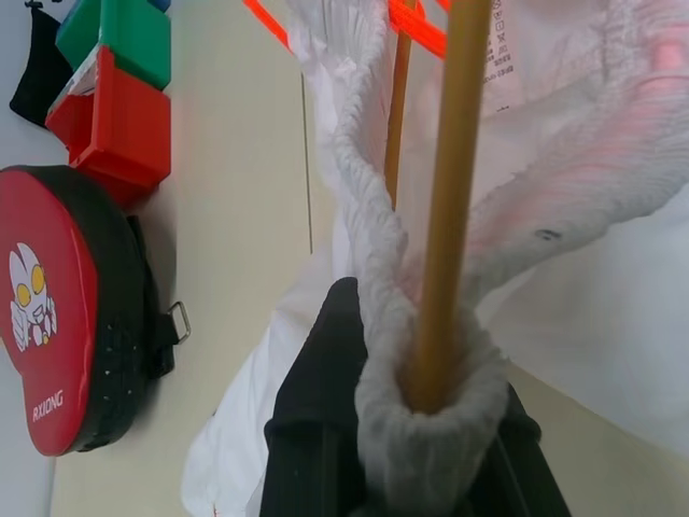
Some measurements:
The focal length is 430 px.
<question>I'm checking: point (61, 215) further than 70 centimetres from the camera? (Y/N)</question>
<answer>N.</answer>
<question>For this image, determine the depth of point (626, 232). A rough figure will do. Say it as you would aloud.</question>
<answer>Sixteen centimetres.</answer>
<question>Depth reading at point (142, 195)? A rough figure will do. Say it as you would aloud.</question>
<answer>Forty-six centimetres.</answer>
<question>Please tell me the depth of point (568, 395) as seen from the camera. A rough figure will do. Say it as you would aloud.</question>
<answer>Sixteen centimetres.</answer>
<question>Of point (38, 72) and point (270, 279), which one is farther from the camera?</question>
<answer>Point (38, 72).</answer>
